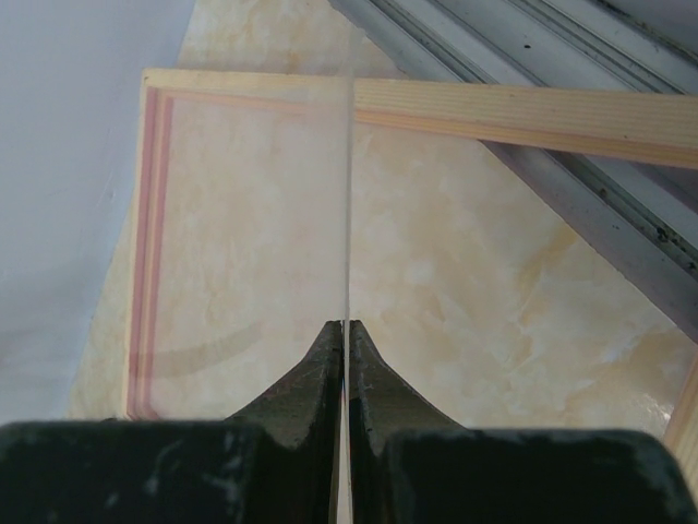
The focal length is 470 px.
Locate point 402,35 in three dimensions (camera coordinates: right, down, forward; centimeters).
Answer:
(2.9, -12.1, 25.2)

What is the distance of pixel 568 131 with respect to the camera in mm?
165

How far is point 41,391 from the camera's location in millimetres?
680

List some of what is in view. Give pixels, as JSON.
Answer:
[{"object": "clear pane", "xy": [340, 197]}]

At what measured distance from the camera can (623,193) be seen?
0.611 feet

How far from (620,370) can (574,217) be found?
62mm

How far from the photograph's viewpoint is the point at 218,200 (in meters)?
0.36

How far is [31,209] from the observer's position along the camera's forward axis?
466 millimetres

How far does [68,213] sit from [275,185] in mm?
301

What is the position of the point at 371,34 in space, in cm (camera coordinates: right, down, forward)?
(1.2, -12.3, 25.4)

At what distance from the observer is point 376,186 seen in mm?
252

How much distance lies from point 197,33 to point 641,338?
1.207ft

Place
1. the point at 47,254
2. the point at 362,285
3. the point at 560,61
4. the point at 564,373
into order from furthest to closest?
the point at 47,254 > the point at 362,285 > the point at 560,61 > the point at 564,373

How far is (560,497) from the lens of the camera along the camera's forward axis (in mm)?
30

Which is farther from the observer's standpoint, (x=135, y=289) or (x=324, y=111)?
(x=135, y=289)

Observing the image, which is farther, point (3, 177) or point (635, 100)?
point (3, 177)

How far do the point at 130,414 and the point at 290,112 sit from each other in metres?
0.36

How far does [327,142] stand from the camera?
276mm
